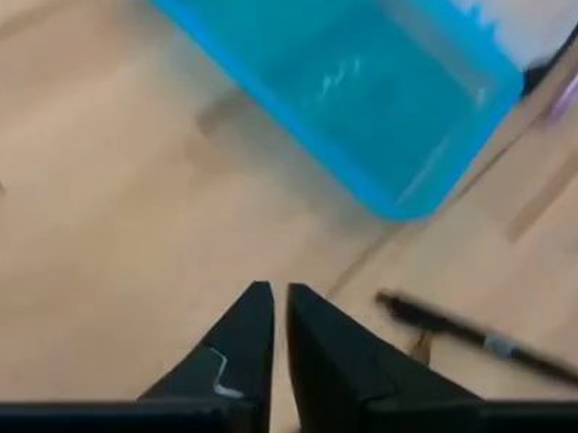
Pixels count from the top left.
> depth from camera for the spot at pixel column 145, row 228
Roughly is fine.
0.23 meters
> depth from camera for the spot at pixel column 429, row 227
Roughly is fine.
0.29 meters
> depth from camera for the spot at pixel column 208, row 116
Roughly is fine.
0.26 meters
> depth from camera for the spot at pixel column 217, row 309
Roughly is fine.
0.23 meters
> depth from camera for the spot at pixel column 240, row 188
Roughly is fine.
0.25 meters
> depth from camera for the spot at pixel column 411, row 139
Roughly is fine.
0.30 meters
